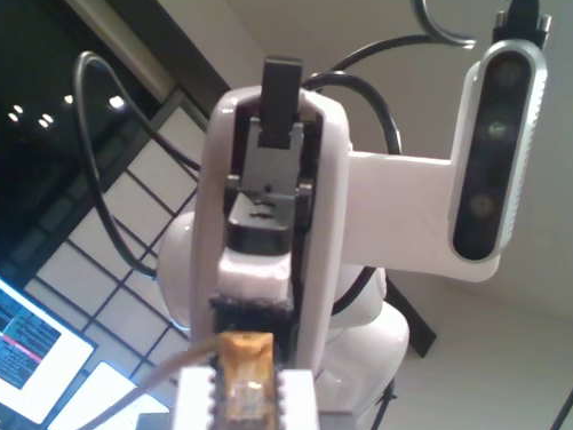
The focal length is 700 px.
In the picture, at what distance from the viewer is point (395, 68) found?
7.188ft

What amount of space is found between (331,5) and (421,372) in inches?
63.38

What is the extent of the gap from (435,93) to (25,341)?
1.384 metres

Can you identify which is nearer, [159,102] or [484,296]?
[159,102]

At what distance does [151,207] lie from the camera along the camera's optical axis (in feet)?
8.052

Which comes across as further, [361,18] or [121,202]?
[121,202]

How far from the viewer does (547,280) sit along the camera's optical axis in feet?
8.723

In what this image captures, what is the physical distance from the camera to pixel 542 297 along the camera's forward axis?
2767 mm

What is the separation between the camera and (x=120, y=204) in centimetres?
238.7

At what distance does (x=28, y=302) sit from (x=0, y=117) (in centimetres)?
76.3

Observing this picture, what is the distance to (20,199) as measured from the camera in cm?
216.7

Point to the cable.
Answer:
(247, 385)

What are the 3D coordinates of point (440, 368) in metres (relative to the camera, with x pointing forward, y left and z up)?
(2.938, -0.644, -0.642)

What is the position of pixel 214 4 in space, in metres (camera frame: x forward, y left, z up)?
(2.407, 0.247, 0.722)

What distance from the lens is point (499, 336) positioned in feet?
9.515

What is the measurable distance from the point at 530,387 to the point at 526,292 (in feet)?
1.199

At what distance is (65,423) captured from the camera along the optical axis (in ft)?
6.109

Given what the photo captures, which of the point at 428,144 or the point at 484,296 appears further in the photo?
the point at 484,296
